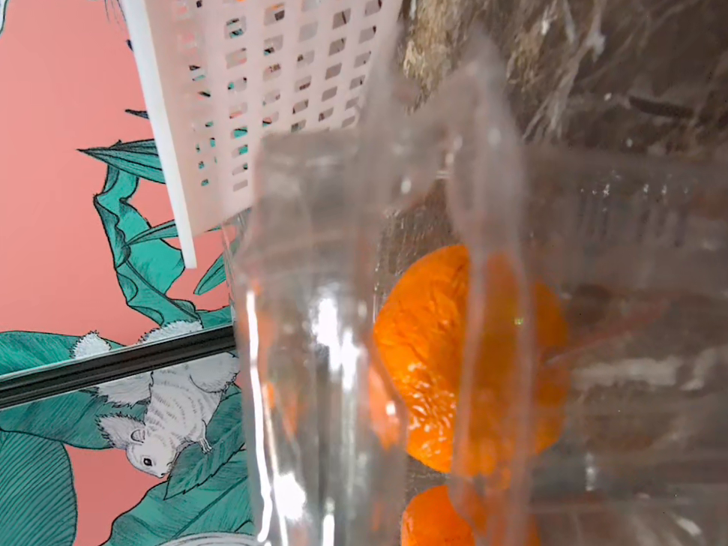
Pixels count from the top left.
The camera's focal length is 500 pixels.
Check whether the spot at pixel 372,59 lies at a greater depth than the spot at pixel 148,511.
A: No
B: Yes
A: No

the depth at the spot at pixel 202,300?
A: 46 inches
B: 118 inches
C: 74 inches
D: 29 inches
D: 29 inches

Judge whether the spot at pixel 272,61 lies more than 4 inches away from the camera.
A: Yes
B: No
A: Yes

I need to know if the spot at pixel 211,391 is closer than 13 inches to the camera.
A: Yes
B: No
B: No

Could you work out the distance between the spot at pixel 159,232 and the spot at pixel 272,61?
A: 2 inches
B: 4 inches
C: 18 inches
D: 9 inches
C: 18 inches

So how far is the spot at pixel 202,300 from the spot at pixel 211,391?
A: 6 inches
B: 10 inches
A: 6 inches

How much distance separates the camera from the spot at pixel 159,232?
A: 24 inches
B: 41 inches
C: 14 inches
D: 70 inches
A: 24 inches

